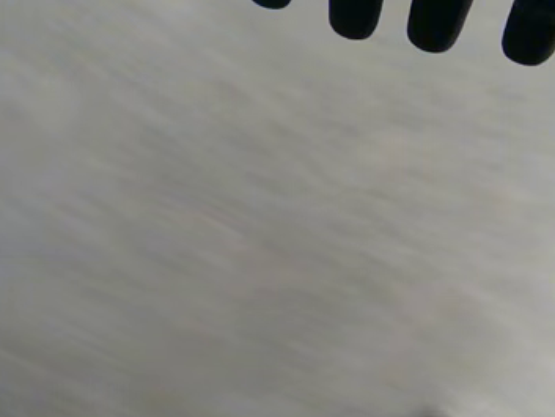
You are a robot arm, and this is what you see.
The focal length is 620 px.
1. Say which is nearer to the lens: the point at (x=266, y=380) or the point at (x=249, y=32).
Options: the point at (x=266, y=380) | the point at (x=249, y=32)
the point at (x=249, y=32)
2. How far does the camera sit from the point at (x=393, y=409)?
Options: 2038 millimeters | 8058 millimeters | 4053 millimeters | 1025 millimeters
1025 millimeters
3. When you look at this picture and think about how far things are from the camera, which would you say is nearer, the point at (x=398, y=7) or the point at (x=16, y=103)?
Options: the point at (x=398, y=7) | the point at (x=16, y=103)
the point at (x=16, y=103)
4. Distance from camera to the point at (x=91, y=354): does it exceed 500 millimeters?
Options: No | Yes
Yes
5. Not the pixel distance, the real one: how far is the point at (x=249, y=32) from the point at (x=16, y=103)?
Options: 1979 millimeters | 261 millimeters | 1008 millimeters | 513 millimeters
261 millimeters
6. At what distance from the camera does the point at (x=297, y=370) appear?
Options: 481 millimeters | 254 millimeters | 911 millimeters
911 millimeters
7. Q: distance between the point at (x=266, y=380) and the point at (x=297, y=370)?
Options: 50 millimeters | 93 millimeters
50 millimeters
